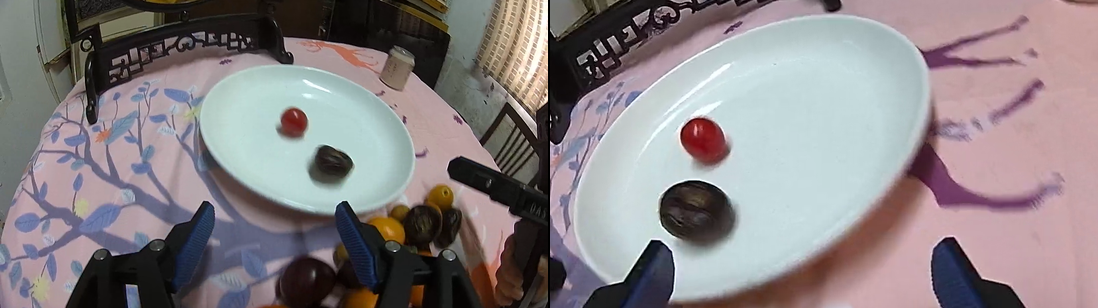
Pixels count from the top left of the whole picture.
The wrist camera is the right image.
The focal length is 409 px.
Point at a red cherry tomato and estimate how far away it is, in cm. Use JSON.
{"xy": [701, 137], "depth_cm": 27.2}
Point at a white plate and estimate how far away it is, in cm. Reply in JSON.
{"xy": [865, 118], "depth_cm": 26.0}
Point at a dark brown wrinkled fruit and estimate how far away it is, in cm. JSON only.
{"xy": [695, 211], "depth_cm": 21.8}
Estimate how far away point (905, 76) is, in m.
0.245
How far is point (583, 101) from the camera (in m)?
0.495
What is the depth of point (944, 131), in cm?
23.2
